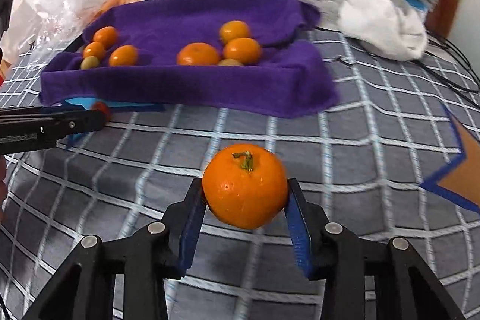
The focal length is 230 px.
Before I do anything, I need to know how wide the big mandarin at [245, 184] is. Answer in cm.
3.9 centimeters.
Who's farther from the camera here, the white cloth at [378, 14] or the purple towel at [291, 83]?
The white cloth.
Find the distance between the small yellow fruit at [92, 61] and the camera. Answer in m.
0.241 meters.
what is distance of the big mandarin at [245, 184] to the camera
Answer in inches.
3.8 inches.
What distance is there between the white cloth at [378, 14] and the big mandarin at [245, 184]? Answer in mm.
254 millimeters.
